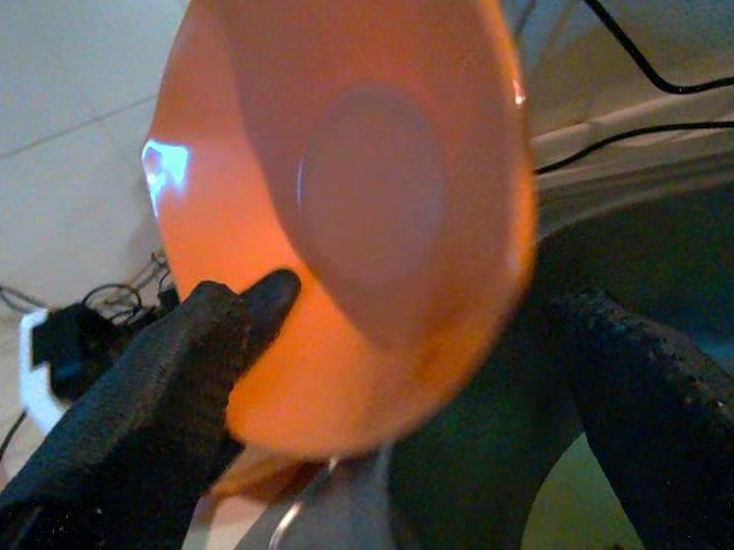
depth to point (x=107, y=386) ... 64mm
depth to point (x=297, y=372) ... 189mm
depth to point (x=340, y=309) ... 206mm
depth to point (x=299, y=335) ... 207mm
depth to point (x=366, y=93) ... 191mm
